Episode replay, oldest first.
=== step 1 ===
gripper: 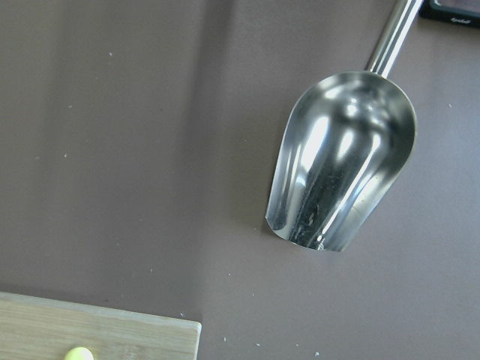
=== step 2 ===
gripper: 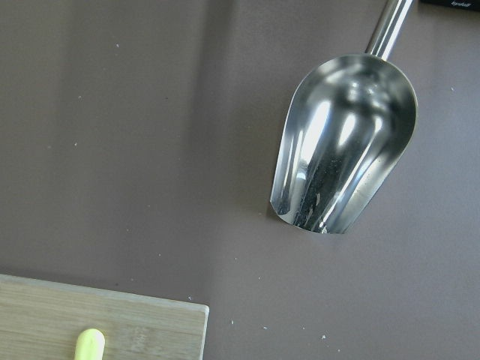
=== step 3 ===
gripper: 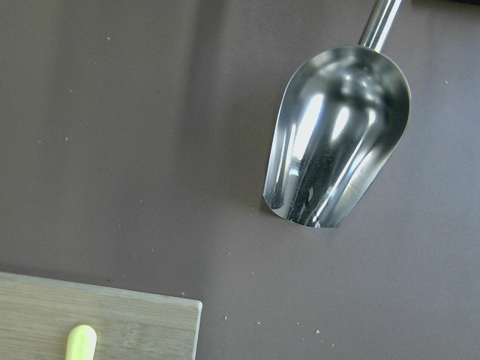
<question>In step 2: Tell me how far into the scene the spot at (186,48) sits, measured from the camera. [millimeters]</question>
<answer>Close to 311 mm.</answer>
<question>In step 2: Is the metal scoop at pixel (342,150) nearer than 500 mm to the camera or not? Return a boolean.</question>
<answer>true</answer>
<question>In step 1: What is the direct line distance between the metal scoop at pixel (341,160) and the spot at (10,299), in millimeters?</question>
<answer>Roughly 293 mm.</answer>
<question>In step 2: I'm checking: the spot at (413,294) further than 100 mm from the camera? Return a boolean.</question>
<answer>true</answer>
